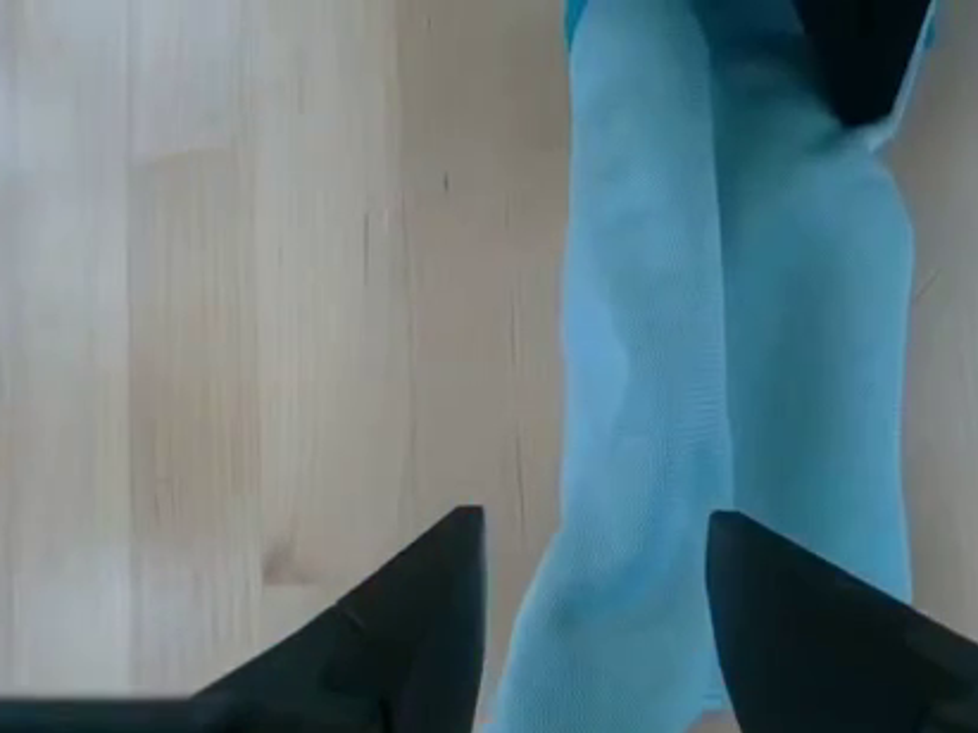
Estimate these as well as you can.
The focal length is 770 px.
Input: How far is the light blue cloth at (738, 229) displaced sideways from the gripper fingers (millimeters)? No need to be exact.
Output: I'd say 36 millimeters right.
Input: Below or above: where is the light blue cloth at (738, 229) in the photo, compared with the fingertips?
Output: The light blue cloth at (738, 229) appears above the fingertips in the photo.
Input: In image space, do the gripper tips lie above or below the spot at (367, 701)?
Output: The gripper tips appear above the spot at (367, 701) in the picture.
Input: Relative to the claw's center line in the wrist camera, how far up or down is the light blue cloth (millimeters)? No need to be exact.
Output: It's 37 millimeters up.
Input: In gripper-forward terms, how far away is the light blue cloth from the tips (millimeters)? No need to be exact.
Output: About 79 millimeters, forward only.
